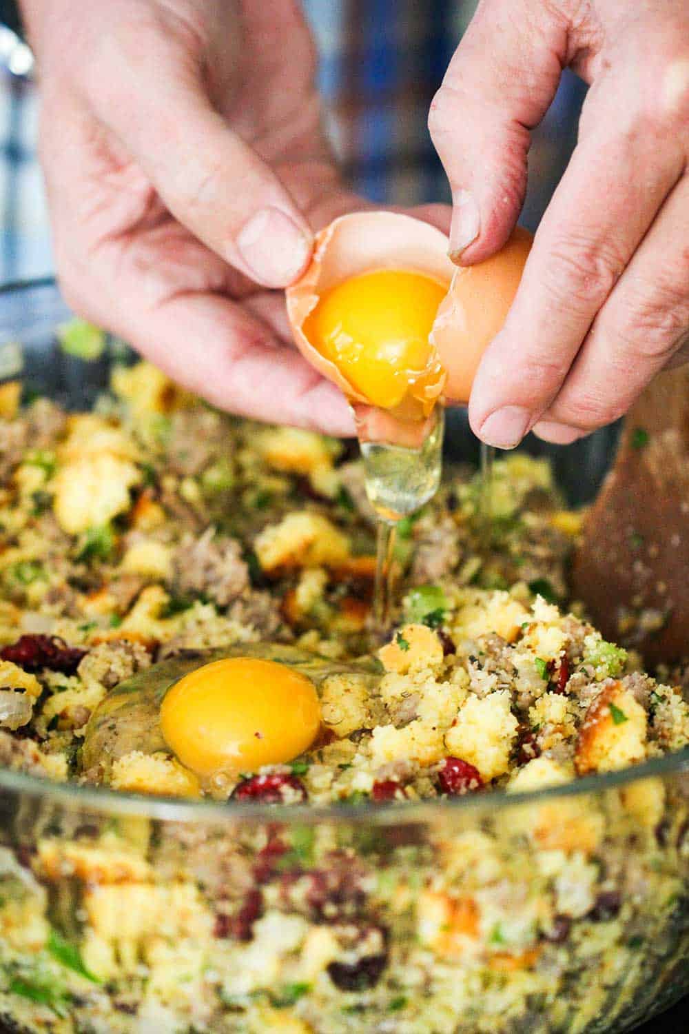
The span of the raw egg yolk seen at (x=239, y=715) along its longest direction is 36 mm.
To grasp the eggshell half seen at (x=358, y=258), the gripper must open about 44 mm.
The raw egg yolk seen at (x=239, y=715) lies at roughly 362 mm from the camera.
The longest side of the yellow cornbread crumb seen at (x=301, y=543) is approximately 28 mm.
